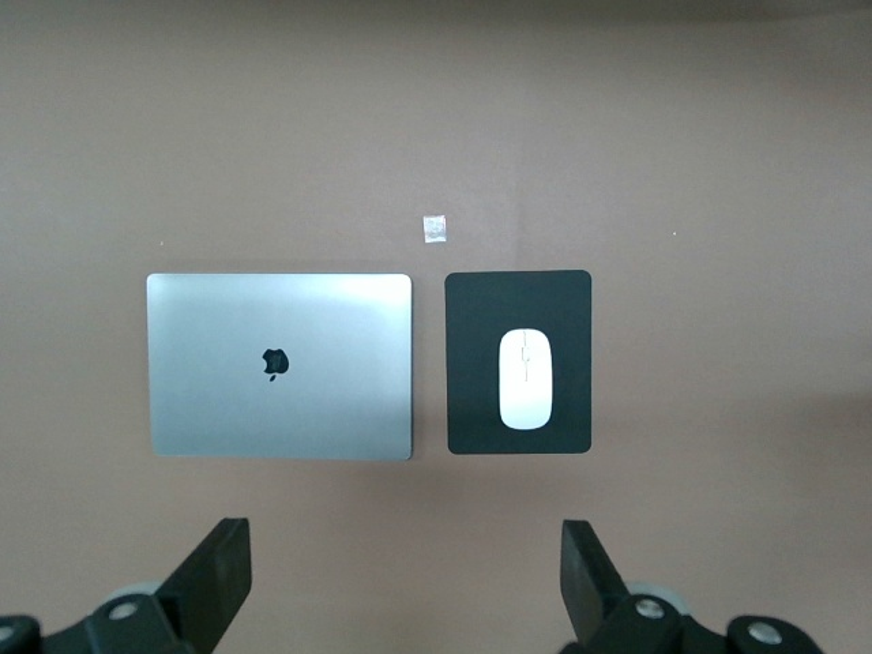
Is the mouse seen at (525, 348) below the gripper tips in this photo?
no
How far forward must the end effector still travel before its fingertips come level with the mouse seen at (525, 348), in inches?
17.1 inches
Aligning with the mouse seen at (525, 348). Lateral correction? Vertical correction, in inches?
right: 4.1 inches, then up: 0.3 inches
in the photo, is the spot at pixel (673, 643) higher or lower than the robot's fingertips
lower
